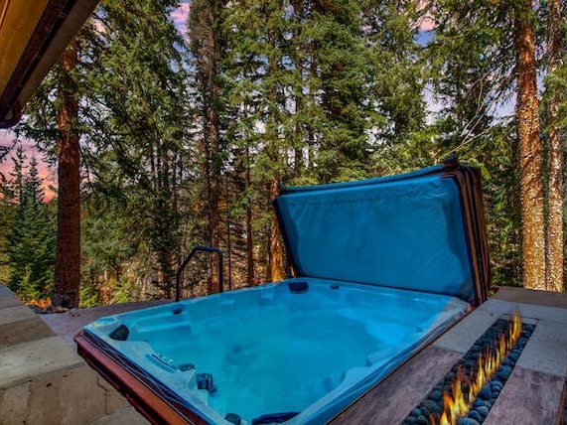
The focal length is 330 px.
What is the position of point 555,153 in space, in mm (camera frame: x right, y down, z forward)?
(4552, -990, 5570)

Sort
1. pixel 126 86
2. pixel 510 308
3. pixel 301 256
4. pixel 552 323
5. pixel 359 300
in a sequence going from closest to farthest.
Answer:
pixel 552 323 < pixel 510 308 < pixel 359 300 < pixel 301 256 < pixel 126 86

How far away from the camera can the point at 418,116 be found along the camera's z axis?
8048 millimetres

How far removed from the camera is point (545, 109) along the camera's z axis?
592 cm

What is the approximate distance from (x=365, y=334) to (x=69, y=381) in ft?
8.87

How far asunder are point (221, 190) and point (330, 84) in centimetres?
483

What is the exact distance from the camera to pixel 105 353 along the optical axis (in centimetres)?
214

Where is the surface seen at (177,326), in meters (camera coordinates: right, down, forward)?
(-1.00, 1.07, 3.15)

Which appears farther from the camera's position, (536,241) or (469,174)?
(536,241)

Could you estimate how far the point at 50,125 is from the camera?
16.8 feet

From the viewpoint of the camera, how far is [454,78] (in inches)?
252

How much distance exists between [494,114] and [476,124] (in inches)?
17.7

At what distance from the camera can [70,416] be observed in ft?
4.46

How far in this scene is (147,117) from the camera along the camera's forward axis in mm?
5960

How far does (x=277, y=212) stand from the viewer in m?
4.59

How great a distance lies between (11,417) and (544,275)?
6.40 meters

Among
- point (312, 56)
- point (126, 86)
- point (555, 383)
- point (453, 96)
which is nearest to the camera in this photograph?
point (555, 383)

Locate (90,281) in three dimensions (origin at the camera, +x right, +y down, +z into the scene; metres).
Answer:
(-7.29, 2.61, 12.67)

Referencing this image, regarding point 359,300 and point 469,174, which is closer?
point 469,174

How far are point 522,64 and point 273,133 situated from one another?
180 inches

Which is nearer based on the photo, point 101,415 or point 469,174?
point 101,415

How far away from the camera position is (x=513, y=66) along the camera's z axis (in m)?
5.70

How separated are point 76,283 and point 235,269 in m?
11.1
